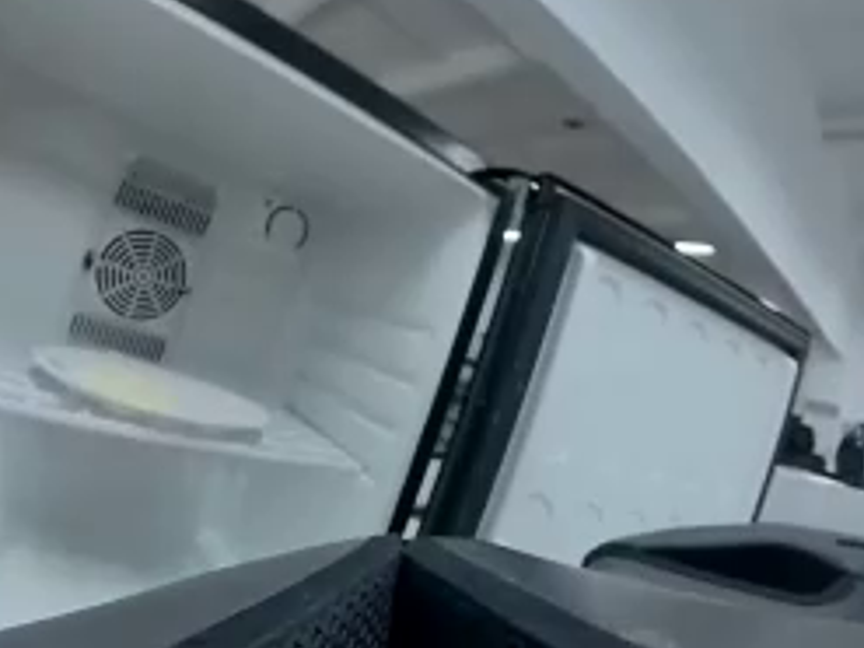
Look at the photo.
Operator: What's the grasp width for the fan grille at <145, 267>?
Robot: 8.1 centimeters.
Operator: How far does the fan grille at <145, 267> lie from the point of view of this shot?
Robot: 44.8 centimeters.
